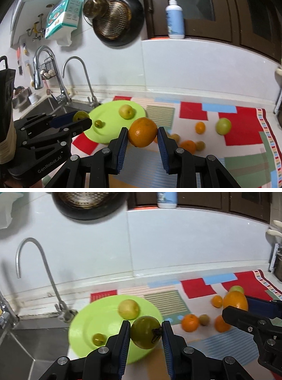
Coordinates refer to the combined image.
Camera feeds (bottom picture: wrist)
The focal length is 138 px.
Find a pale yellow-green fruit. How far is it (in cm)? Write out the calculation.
Position in the image: (128, 309)
Edges: (127, 299), (130, 320)
Size in the image = sqrt((130 - 127)**2 + (320 - 299)**2) = 21 px
Physical size ~ 4.9 cm
Depth = focal length * physical size / size in the image = 138 * 4.9 / 21 = 32.2 cm
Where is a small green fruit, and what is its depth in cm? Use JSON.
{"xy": [98, 338], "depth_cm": 25.4}
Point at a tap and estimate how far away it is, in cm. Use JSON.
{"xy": [45, 262], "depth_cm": 26.6}
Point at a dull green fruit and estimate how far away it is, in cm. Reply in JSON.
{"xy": [145, 334], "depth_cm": 10.6}
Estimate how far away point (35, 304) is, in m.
0.398
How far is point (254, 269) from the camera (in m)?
0.498
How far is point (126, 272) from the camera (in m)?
0.429
